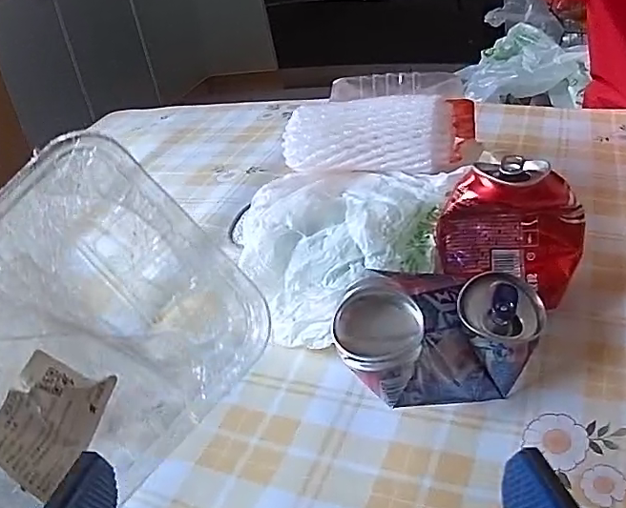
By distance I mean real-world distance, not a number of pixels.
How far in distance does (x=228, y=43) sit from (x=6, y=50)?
3.427 feet

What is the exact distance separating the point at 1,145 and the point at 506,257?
136.1 cm

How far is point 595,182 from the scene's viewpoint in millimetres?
503

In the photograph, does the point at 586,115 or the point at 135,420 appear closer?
the point at 135,420

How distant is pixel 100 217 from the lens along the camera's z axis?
0.696 feet

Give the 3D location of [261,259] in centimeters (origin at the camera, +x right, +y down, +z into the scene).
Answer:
(-3.5, 0.4, 40.9)

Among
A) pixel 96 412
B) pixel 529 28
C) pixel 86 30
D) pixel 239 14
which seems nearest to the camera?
pixel 96 412

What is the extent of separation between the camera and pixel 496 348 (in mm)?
314

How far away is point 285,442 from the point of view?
328 mm

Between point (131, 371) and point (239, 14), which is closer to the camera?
point (131, 371)

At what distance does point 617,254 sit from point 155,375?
358 mm

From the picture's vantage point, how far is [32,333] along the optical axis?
0.657 ft

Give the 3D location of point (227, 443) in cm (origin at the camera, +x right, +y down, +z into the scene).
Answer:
(-5.1, 11.2, 33.4)

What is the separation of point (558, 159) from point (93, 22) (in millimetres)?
1658

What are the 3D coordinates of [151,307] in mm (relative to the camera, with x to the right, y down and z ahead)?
(-63, 20, 224)

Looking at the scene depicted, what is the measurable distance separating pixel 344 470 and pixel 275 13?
2.134 meters

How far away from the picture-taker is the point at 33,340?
0.200 m

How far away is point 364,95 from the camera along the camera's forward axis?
0.474 meters

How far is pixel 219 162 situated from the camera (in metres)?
0.666

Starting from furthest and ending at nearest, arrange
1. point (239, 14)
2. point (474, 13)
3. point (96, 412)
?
1. point (239, 14)
2. point (474, 13)
3. point (96, 412)

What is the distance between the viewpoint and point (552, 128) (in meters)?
0.610

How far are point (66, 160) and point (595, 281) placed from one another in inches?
14.03

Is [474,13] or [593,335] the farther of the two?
[474,13]
